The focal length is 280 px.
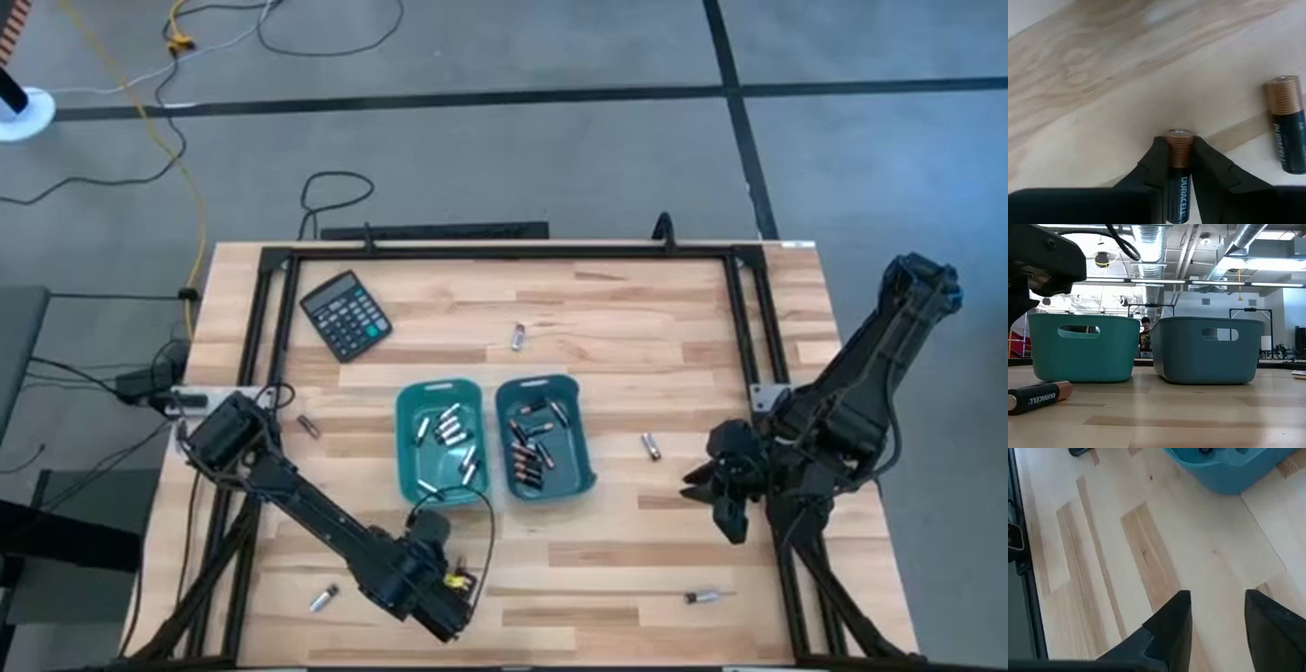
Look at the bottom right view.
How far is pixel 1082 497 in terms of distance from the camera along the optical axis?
0.391 meters

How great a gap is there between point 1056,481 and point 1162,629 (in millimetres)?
406

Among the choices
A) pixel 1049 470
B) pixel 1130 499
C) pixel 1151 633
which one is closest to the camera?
pixel 1151 633

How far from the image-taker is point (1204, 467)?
0.218 metres

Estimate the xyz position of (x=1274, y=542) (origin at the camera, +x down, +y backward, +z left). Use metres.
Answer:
(-0.015, -0.249, -0.107)

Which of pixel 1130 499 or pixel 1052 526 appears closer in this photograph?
pixel 1130 499

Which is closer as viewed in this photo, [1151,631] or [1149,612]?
[1151,631]

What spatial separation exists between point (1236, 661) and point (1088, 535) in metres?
0.230

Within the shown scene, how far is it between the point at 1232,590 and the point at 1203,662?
7.0 centimetres

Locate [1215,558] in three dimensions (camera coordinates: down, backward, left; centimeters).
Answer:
(-0.1, -27.3, -5.7)

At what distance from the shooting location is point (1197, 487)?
1.008 ft

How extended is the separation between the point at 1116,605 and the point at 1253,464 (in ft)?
0.649

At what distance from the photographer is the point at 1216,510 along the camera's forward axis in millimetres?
288

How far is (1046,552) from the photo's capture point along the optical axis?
393mm

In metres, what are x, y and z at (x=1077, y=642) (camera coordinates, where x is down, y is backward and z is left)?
(0.091, -0.326, 0.086)

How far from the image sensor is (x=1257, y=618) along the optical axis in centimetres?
8.4

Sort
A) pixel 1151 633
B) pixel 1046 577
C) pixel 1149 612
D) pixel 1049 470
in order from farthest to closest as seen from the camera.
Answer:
pixel 1049 470 → pixel 1046 577 → pixel 1149 612 → pixel 1151 633

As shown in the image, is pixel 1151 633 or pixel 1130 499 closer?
pixel 1151 633

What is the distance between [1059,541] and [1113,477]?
0.109 m

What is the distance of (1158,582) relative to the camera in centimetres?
29.8

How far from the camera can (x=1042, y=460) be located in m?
0.461

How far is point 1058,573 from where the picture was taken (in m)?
0.371

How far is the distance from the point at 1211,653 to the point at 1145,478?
215 millimetres
